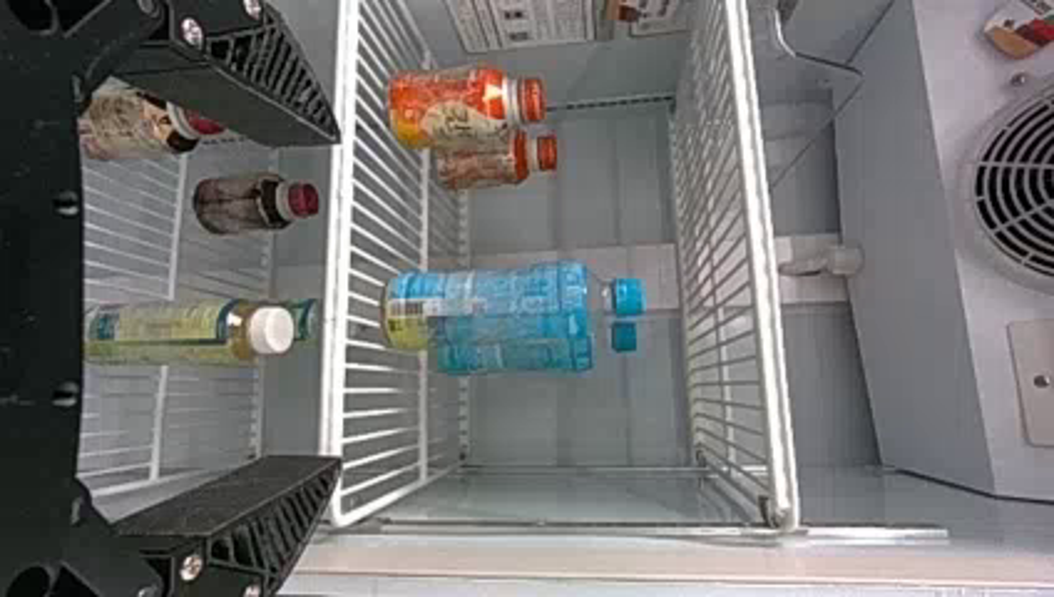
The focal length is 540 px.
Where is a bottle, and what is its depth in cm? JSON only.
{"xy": [210, 332], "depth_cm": 45.0}
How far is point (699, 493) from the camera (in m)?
0.484
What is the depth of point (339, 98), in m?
0.388
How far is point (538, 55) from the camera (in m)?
0.612
